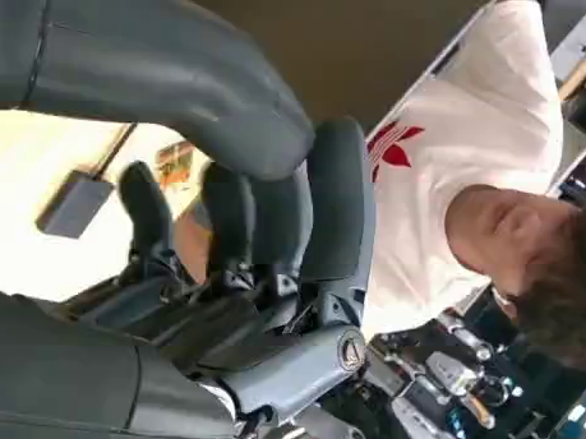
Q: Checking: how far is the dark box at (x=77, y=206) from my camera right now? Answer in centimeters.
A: 54.7 cm.
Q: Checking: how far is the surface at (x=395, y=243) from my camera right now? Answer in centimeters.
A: 85.2 cm.
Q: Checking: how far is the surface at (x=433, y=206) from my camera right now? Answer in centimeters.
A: 82.8 cm.
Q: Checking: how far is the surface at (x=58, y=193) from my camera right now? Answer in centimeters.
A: 53.6 cm.
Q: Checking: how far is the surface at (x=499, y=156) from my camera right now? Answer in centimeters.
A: 86.2 cm.
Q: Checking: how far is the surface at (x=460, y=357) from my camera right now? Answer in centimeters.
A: 424.2 cm.
